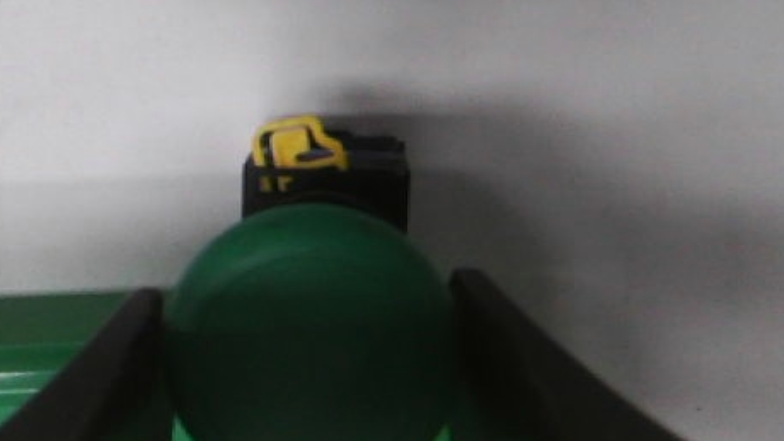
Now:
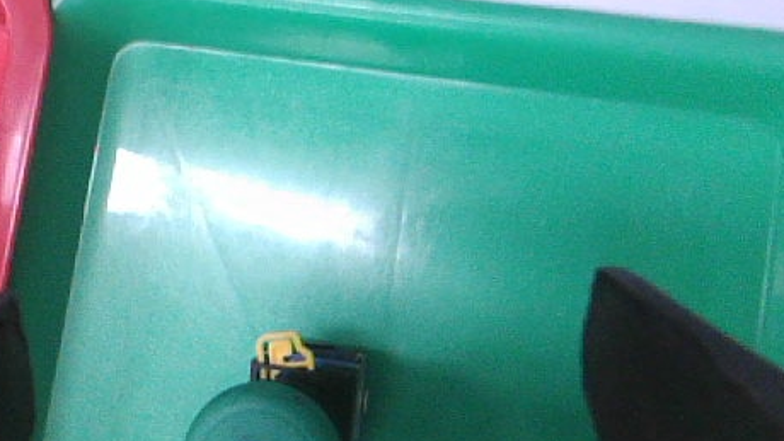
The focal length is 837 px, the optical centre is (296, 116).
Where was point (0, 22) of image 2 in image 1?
out of view
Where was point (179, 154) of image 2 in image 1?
out of view
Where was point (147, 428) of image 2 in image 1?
out of view
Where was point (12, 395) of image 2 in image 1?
on the gripper
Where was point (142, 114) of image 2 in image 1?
out of view
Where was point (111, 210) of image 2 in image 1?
out of view
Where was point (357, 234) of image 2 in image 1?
out of view
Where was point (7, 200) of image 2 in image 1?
out of view
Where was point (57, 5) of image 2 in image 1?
out of view
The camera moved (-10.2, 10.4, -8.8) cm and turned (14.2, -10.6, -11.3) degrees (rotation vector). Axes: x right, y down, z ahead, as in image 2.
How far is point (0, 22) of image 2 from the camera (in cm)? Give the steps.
Match in image 1: out of view, so can't triangulate
Estimated depth ≈ 29.2 cm
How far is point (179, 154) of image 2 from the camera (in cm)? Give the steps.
Match in image 1: out of view, so can't triangulate
Estimated depth ≈ 28.1 cm
